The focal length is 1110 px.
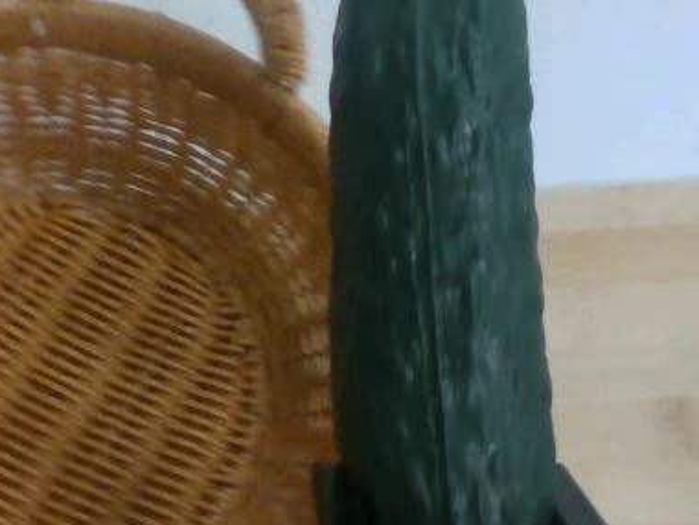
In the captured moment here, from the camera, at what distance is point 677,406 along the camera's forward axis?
0.426m

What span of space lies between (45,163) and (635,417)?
9.70 inches

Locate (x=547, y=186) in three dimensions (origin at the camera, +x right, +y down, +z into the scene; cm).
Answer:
(8.0, -3.0, 46.6)

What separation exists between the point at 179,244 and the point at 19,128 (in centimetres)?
7.7

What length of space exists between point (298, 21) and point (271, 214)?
7.0 cm

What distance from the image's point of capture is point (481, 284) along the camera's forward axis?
153 mm

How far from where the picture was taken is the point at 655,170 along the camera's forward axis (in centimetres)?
47.2

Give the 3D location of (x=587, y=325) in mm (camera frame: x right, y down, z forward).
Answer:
(91, 24, 439)

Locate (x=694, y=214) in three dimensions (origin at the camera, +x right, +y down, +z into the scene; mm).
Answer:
(137, -19, 464)

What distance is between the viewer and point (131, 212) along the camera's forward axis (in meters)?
0.435

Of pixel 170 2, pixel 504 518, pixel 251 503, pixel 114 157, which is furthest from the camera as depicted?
pixel 170 2

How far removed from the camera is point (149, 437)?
39.7cm

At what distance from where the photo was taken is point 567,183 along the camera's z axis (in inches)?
18.42

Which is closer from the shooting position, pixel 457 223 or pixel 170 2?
pixel 457 223

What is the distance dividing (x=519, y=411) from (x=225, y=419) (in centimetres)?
26.1

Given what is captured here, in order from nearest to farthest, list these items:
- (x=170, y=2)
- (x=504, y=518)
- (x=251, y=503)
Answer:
(x=504, y=518), (x=251, y=503), (x=170, y=2)

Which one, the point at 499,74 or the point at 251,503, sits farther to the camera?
the point at 251,503

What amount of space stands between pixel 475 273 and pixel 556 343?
28.9 cm

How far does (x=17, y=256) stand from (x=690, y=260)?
264 millimetres

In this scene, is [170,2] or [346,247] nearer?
[346,247]

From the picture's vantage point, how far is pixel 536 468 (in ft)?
0.501

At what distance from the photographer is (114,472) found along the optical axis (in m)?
0.391

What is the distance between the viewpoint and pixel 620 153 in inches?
18.71
